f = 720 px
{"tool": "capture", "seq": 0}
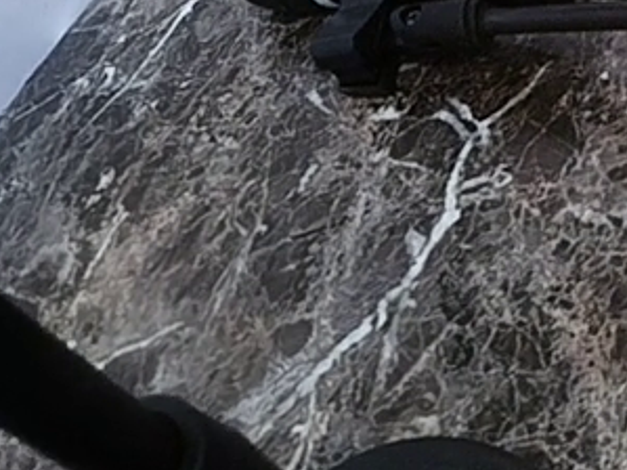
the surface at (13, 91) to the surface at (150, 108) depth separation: 126 millimeters.
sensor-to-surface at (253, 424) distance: 259 millimeters.
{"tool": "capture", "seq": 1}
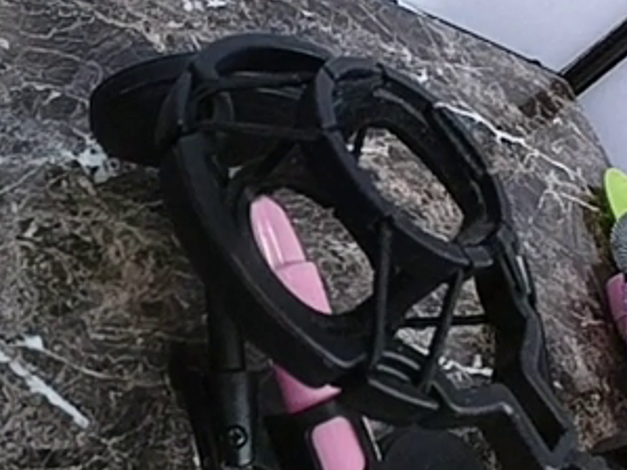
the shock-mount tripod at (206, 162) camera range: 127 millimeters.
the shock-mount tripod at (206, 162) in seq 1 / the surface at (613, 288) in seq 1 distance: 600 millimeters.
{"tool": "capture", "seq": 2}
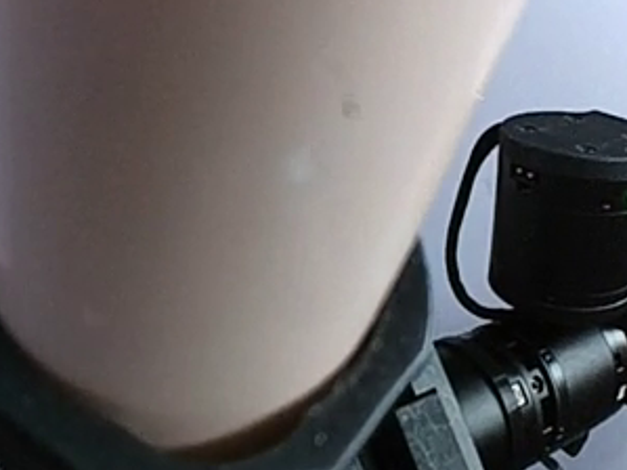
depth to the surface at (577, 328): 247 millimeters.
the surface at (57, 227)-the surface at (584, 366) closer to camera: The surface at (57, 227).
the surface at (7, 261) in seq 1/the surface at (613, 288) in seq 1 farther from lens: The surface at (613, 288) in seq 1.
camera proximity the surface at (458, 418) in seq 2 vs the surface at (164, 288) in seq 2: The surface at (164, 288) in seq 2.
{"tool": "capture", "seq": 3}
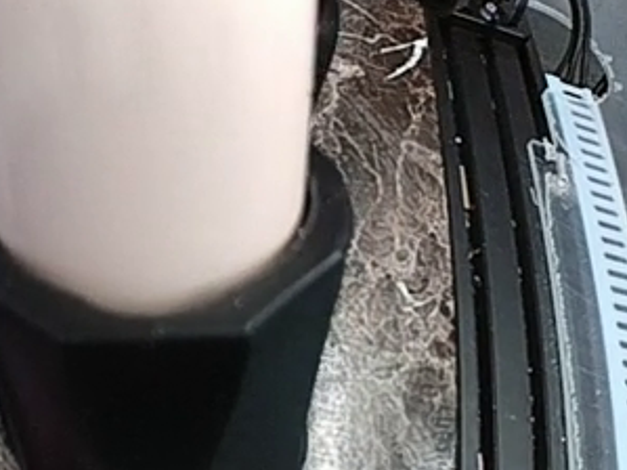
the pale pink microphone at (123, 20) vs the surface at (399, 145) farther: The surface at (399, 145).
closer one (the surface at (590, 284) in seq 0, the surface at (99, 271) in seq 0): The surface at (590, 284) in seq 0.
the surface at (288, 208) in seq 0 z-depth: 317 millimeters.
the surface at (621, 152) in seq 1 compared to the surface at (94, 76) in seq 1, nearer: The surface at (94, 76) in seq 1.
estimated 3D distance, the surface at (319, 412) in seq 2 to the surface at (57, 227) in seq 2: 29 millimeters.
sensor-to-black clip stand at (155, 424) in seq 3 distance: 56 millimeters.
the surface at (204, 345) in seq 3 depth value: 53 millimeters.
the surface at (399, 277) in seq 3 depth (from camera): 334 millimeters.
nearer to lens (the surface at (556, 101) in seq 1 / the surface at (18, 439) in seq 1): The surface at (18, 439) in seq 1.
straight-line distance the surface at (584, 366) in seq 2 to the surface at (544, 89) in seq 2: 513 millimeters.
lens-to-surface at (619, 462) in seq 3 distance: 316 millimeters.
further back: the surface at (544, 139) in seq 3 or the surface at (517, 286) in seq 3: The surface at (544, 139) in seq 3.
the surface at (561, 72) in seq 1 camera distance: 976 millimeters.
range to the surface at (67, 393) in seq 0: 71 millimeters.
